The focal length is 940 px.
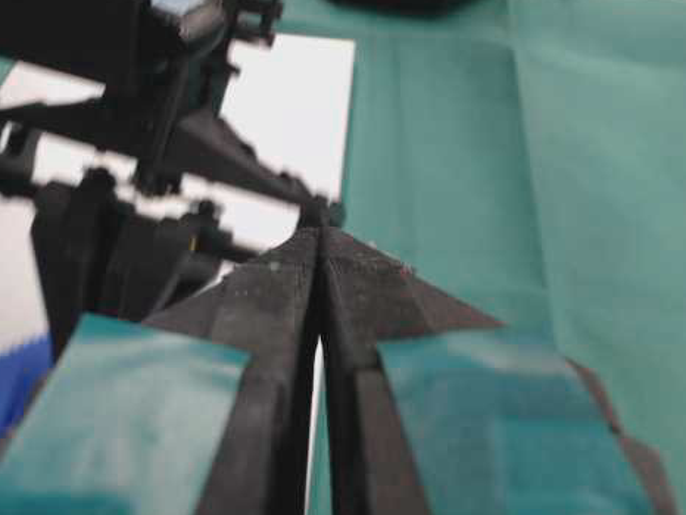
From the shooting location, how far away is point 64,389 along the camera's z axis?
7.6 centimetres

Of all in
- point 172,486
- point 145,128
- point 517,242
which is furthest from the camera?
point 517,242

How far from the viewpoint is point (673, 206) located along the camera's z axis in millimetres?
515

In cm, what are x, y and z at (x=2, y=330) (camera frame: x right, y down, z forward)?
(-14.7, 3.2, 39.8)

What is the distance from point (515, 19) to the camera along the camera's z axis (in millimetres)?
674

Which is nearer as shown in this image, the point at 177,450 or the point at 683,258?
the point at 177,450

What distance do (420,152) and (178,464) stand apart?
472mm

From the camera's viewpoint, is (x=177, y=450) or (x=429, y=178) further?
(x=429, y=178)

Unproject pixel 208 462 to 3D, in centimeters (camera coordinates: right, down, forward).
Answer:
(-1.0, 1.5, 6.9)

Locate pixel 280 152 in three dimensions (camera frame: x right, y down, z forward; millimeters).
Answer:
(-35, -58, 516)

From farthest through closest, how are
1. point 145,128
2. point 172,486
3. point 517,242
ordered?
point 517,242 > point 145,128 > point 172,486

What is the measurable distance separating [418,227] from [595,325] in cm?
9.9

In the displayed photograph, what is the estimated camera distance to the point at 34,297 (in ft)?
1.360

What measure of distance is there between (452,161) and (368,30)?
16.1cm

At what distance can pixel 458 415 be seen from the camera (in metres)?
0.076

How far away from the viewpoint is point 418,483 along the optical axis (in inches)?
2.76

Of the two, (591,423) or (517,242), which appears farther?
(517,242)

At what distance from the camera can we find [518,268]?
462 mm

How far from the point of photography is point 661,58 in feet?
2.133

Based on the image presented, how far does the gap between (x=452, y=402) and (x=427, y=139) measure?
0.474 metres

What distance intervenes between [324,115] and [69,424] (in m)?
0.490

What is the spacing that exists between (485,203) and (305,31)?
0.686 ft

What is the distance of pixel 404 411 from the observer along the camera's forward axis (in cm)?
7.8
